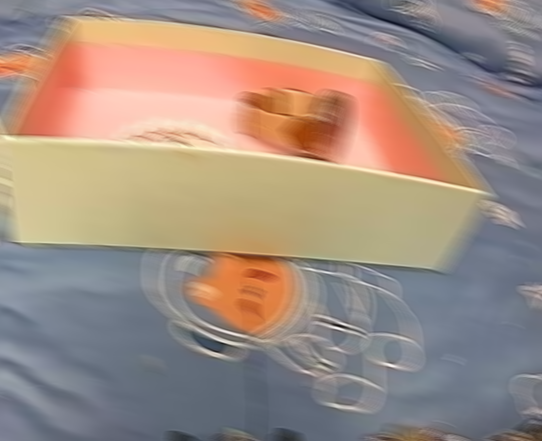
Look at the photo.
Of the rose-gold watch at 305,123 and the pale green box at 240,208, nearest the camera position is the pale green box.
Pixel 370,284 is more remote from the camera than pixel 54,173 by 4.7 cm.
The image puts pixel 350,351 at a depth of 17.7 cm.
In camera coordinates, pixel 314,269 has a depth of 21.1 cm.
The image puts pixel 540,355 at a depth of 19.8 cm.
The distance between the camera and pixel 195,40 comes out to 28.8 cm.
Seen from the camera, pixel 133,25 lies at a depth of 27.4 cm.
